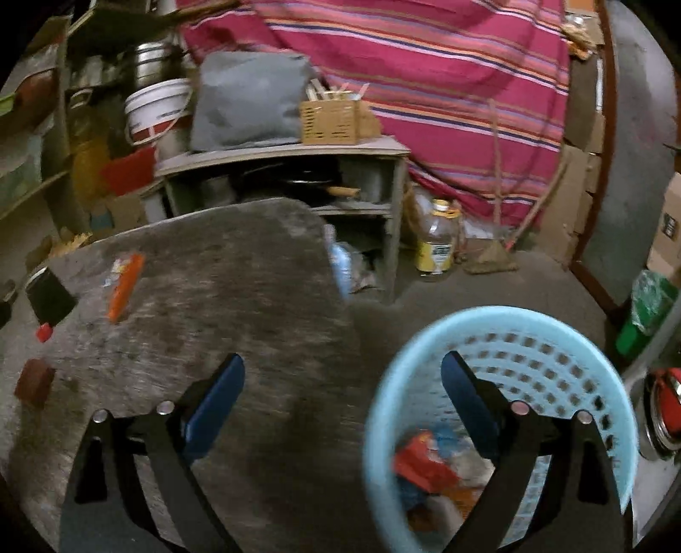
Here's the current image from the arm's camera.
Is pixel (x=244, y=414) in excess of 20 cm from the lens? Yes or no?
no

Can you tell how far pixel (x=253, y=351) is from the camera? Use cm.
approximately 18.8 cm

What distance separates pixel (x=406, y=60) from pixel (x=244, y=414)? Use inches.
approximately 45.8 in

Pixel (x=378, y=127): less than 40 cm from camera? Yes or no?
no

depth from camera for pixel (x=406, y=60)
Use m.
approximately 0.736 m

